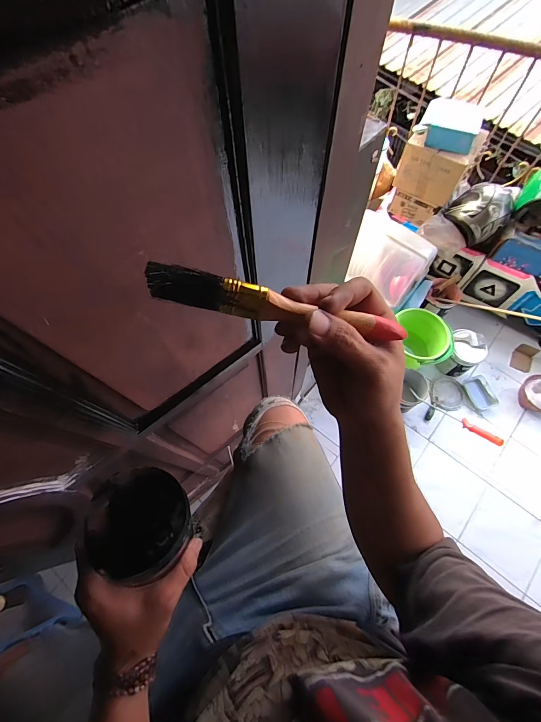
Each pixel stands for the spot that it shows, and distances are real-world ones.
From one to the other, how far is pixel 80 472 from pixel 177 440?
0.225 metres

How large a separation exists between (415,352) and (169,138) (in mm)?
1756

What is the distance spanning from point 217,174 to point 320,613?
48.5 centimetres

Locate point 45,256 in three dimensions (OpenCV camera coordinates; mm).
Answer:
(-165, -77, 241)

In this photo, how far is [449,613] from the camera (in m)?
0.258

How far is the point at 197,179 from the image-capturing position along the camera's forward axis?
0.943 feet

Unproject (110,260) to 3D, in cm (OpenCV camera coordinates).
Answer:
(-13.8, -8.6, 28.2)

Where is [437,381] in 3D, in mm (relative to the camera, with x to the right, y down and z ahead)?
(856, 108, 1686)

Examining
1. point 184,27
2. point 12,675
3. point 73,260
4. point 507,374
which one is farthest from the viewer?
point 507,374

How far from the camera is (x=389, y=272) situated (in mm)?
1557

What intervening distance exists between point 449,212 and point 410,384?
0.848 m

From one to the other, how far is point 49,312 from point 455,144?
1774mm

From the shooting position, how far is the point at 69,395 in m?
0.381

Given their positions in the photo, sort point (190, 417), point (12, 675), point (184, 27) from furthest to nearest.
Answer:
1. point (190, 417)
2. point (12, 675)
3. point (184, 27)

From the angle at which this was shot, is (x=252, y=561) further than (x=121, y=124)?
Yes

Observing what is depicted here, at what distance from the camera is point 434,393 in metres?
1.692

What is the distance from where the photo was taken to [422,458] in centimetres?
156.5

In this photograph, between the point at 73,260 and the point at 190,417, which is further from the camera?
the point at 190,417

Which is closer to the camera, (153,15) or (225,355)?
(153,15)

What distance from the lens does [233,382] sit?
700 mm

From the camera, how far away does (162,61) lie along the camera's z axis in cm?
20.8

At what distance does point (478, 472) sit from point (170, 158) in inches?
71.41

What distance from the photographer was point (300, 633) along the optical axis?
0.331 metres
